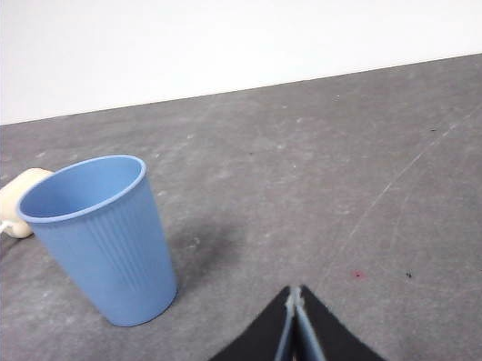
The object referred to as the cup at [91, 213] is roughly 12.2 cm long.
The physical width of the cup at [91, 213] comes out to 7.3 cm.
